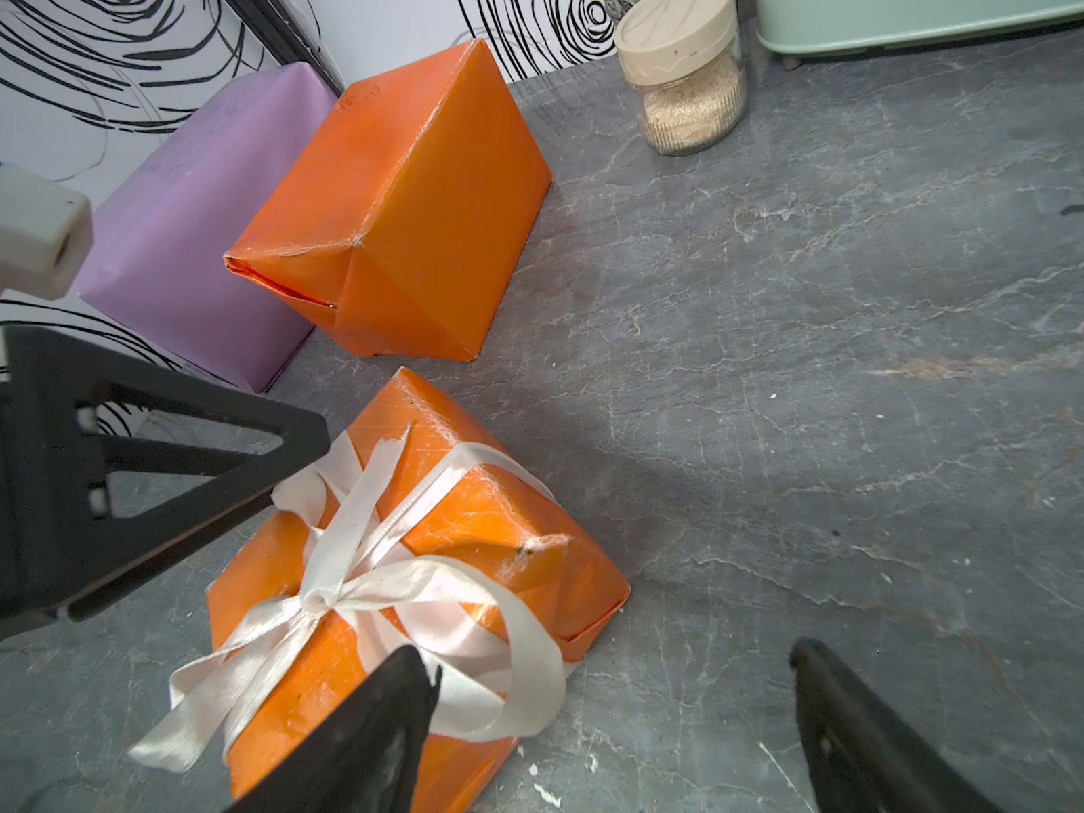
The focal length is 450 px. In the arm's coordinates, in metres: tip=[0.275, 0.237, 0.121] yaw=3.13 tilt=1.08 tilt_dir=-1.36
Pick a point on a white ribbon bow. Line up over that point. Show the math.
White ribbon bow: pixel (365, 585)
Going straight down, the gripper lands at: (716, 691)
Error right in the picture ≈ -0.100 m
Error up in the picture ≈ 0.027 m
Picture right, in the arm's axes = (cos(yaw), sin(yaw)) = (cos(3.13), sin(3.13)) = (-1.000, 0.012)
Picture up, in the arm's axes = (-sin(yaw), cos(yaw)) = (-0.012, -1.000)
Move = error right × picture right + error up × picture up = -0.100 × (-1.000, 0.012) + 0.027 × (-0.012, -1.000) = (0.100, -0.028) m
New position = tip + move = (0.275, 0.237) + (0.100, -0.028) = (0.375, 0.209) m
Length of the move = √(0.100² + (-0.028)²) = 0.104 m
Already lined up (within 0.02 m)? 0.104 ≥ 0.02, so no
